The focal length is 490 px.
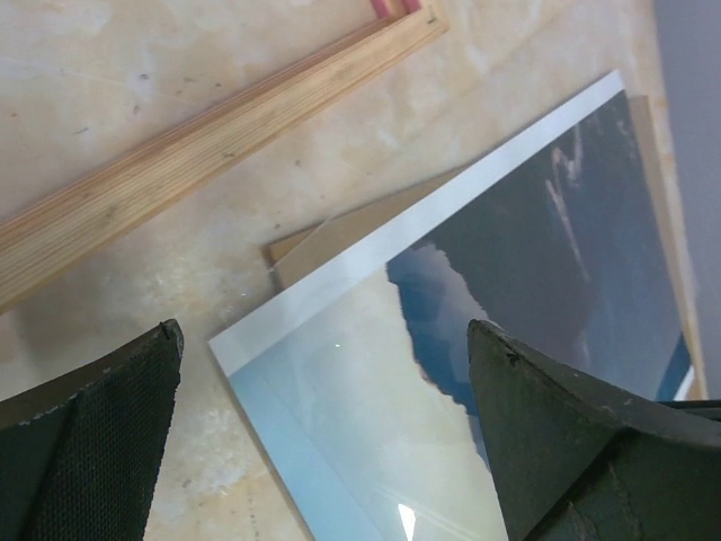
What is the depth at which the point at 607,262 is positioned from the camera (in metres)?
0.375

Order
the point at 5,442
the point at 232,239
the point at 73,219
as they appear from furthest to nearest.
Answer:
the point at 232,239 → the point at 73,219 → the point at 5,442

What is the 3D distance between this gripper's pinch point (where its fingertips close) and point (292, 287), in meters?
0.048

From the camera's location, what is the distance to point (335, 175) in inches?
8.41

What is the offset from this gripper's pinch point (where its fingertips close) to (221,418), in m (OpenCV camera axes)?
(-0.040, 0.035, 0.025)

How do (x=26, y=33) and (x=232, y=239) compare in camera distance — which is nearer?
(x=26, y=33)

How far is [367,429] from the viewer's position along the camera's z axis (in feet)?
0.710

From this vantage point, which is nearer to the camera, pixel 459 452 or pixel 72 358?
pixel 72 358

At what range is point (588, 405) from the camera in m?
0.088

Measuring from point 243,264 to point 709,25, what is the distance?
1.778ft

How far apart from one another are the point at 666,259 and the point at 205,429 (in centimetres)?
43.5

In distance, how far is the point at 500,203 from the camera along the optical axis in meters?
0.288

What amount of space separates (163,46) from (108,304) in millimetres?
92

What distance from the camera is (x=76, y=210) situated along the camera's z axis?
0.128m

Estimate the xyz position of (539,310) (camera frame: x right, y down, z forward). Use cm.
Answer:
(11.0, 2.5, 31.0)

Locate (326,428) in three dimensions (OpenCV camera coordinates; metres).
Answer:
(-0.015, 0.066, 0.202)

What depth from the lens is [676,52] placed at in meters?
0.508

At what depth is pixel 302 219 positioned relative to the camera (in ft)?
0.663

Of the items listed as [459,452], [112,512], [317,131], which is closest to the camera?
[112,512]

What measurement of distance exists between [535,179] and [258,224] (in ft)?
0.655

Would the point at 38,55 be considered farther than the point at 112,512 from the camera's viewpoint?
Yes

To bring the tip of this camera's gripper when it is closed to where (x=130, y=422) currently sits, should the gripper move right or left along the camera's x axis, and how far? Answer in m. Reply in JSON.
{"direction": "left", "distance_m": 0.040}

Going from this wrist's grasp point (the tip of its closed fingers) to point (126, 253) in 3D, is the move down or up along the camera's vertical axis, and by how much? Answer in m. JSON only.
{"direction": "up", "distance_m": 0.025}

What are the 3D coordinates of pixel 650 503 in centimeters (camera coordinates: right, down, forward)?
(4.0, 3.2, 6.9)

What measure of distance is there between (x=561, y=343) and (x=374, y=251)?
0.172 m

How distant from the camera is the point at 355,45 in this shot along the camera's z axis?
198 mm

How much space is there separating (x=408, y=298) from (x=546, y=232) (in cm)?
13.3
